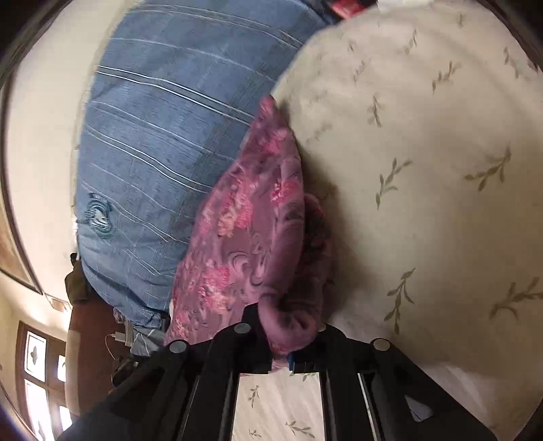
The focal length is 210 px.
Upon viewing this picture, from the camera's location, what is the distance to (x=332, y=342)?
0.072 m

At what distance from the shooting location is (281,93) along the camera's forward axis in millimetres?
243

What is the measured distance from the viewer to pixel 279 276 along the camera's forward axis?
8.8 centimetres

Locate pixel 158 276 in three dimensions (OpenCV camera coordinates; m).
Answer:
(-0.307, 0.124, 0.493)

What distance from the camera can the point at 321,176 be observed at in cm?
13.1

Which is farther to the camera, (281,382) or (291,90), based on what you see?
(291,90)

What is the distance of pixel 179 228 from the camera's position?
410mm

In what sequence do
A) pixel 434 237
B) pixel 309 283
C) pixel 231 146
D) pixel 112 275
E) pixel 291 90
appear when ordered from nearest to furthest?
1. pixel 434 237
2. pixel 309 283
3. pixel 291 90
4. pixel 231 146
5. pixel 112 275

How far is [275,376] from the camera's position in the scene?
0.112 metres

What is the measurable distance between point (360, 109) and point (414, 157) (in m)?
0.059

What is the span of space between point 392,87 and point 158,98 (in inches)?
13.59

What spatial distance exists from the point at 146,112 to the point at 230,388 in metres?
0.402

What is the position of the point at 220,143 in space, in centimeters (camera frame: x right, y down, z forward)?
(-8.5, -14.0, 30.8)

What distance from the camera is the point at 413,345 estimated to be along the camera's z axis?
59 millimetres

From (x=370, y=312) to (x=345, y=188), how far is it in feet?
0.221

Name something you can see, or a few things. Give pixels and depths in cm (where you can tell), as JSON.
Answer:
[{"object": "bedsheet", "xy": [424, 190], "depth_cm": 7.1}, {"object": "garment", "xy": [258, 234]}, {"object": "pillow", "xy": [163, 129], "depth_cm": 29.4}]

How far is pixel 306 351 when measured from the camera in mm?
74

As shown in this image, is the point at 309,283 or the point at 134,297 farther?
the point at 134,297
